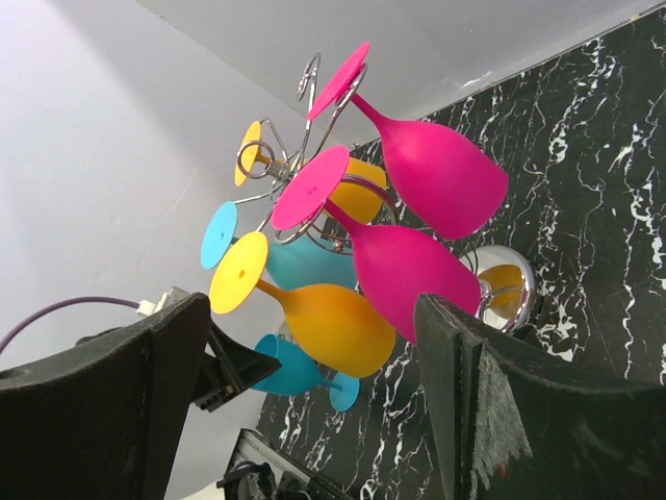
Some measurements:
Depth estimate for point (416, 445), please. [centimeters]
=> 52.6
camera to point (575, 299) longer than camera to point (51, 244)? Reply YES or NO.
=> NO
checking depth order, point (390, 16) or point (441, 374) nearer the camera?
=> point (441, 374)
Along the viewing direction, how far away is point (221, 96)? [centimeters]
=> 90.4
